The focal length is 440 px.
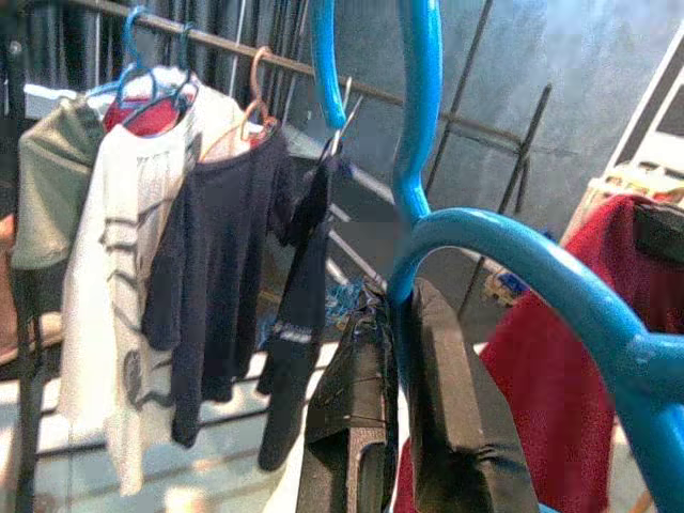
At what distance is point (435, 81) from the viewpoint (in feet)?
0.284

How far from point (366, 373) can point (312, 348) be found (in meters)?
0.702

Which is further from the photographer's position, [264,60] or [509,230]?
[264,60]

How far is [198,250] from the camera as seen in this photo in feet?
1.919

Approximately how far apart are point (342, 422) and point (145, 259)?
0.570m

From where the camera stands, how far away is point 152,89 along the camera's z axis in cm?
56.0

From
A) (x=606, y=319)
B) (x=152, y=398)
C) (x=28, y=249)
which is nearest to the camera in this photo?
(x=606, y=319)

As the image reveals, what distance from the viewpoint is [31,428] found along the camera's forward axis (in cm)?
70.8

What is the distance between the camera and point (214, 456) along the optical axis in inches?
36.67

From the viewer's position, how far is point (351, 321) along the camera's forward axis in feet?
0.287

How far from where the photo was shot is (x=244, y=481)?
908 millimetres

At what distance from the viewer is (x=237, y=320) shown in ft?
2.565

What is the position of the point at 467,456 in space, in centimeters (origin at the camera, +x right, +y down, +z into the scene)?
(1.7, 2.8, 6.1)

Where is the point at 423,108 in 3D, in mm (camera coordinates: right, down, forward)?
(16, -30, 89)

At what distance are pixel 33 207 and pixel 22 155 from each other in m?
0.057

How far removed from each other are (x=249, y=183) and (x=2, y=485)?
0.733 meters

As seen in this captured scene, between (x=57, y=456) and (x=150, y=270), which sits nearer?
(x=150, y=270)

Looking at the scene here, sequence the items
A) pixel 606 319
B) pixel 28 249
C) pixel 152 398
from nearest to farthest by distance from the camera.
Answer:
pixel 606 319
pixel 28 249
pixel 152 398

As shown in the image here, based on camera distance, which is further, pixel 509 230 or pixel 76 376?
pixel 76 376

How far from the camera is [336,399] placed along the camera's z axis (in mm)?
71

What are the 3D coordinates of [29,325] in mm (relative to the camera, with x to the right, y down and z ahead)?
(-446, 100, 606)

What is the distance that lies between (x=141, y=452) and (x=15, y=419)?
0.393 m

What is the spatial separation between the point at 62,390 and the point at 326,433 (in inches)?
24.92
